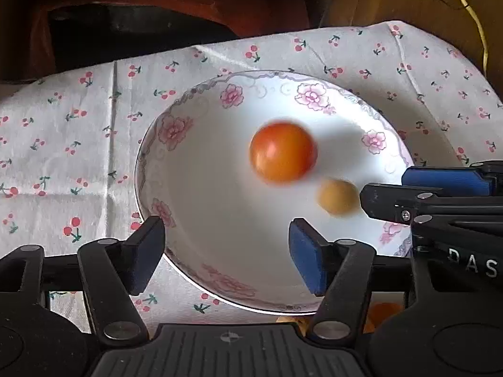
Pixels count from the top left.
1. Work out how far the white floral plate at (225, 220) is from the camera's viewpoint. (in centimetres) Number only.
22.0
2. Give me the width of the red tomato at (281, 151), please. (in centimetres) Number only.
4.4
